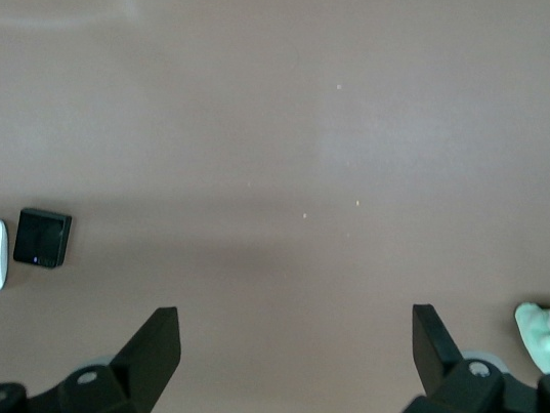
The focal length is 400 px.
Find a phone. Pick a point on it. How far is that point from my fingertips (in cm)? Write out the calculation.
Where the fingertips would meet: at (296, 313), depth ≈ 16.4 cm
Phone: at (44, 238), depth ≈ 60.0 cm
Forward = object depth − fingertip depth = 60.0 − 16.4 = 43.6 cm
Right of the fingertips ≈ -41.3 cm
Down from the fingertips ≈ 4.7 cm
Straight-line distance = √(forward² + right² + down²) = √(43.6² + (-41.3)² + 4.7²) = 60.2 cm
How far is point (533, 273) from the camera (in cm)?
59.7
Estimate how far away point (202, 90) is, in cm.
60.8
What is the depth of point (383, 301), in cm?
60.4
